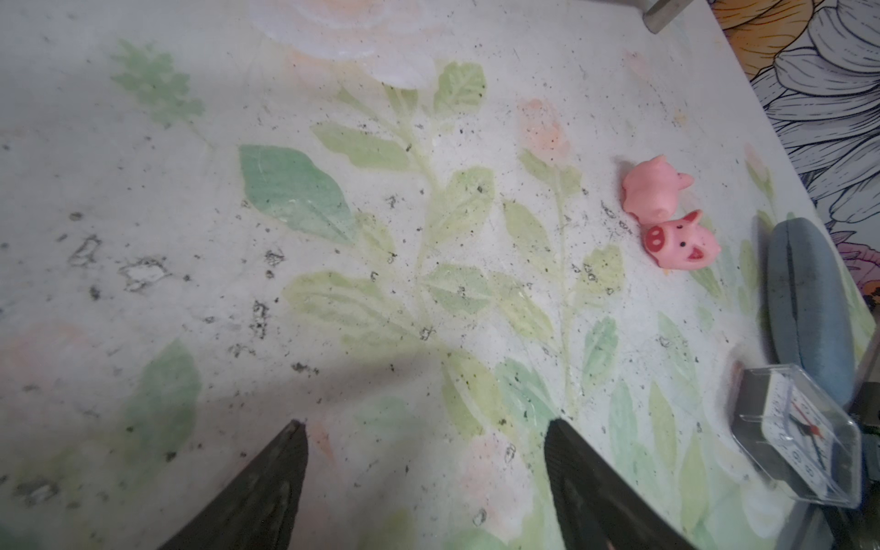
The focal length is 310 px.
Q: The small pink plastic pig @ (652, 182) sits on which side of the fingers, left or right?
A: Right.
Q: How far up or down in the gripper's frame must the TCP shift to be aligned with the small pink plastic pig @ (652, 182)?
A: Up 42 millimeters.
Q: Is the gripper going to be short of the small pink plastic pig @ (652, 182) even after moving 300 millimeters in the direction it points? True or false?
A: False.
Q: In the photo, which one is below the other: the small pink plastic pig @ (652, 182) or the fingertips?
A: The fingertips.
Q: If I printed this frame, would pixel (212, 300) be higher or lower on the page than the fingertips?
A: Higher.
